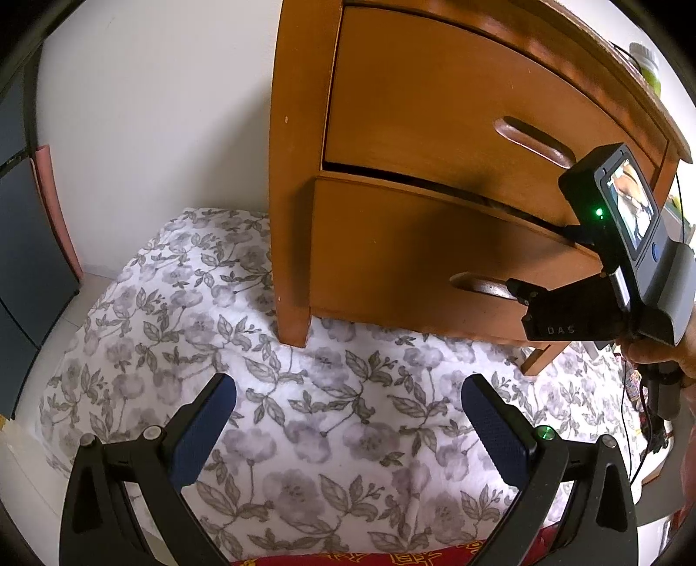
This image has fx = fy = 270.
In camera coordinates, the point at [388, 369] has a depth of 39.1 cm.
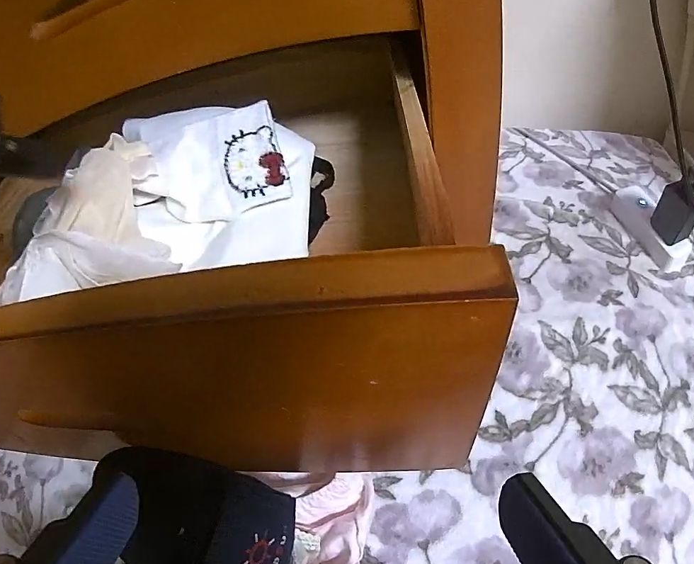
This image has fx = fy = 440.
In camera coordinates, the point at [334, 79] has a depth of 36.2 cm.
